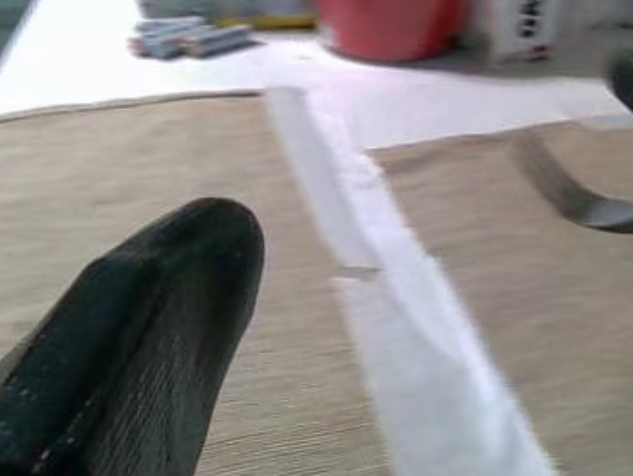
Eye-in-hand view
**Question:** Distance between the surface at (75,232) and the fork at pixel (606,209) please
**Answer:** 235 mm.

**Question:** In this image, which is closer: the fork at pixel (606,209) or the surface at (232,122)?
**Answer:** The fork at pixel (606,209).

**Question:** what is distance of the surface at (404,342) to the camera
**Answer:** 261 mm.

